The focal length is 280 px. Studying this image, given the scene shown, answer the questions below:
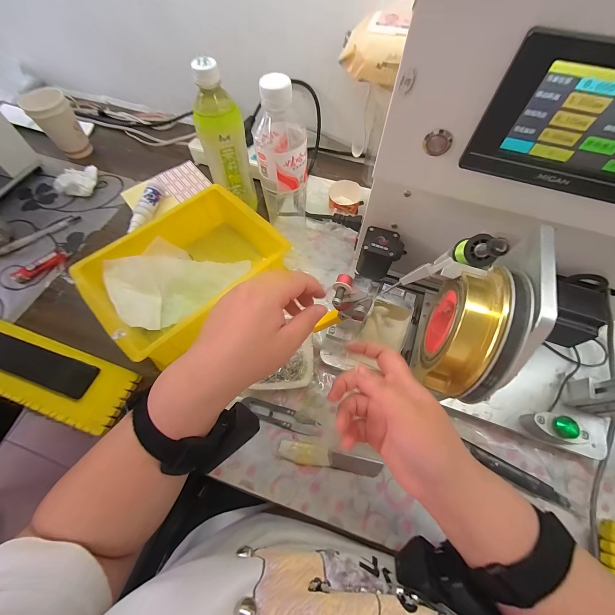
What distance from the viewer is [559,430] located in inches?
11.98

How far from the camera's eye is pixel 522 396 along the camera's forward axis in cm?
34.9

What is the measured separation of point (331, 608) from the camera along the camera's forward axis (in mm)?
175

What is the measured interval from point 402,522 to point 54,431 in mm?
786

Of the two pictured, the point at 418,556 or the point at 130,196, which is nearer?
the point at 418,556

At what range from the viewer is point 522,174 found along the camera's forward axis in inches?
8.58

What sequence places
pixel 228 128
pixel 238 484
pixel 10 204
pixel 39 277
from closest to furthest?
pixel 238 484
pixel 228 128
pixel 39 277
pixel 10 204

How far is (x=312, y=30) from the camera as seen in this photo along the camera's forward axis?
1.671 feet

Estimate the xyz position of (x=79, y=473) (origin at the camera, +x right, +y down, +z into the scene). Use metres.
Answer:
(-0.201, 0.146, 0.245)

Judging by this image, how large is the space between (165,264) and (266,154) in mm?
219

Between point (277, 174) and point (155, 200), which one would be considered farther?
point (155, 200)

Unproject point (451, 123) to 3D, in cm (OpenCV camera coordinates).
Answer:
(11.0, -14.0, 21.2)

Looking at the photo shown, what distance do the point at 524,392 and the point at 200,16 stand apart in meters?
0.746

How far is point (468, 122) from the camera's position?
207 millimetres

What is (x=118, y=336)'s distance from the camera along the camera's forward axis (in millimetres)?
323

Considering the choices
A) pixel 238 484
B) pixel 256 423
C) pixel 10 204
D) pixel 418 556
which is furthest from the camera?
pixel 10 204

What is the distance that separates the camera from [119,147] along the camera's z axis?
598 millimetres

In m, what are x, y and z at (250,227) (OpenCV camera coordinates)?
(-0.088, -0.124, 0.433)

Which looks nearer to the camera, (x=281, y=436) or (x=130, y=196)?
(x=281, y=436)

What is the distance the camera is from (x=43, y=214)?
1.685ft

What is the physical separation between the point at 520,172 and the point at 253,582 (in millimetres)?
353

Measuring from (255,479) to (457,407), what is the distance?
0.258 m

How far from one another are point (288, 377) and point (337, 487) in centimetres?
13.7
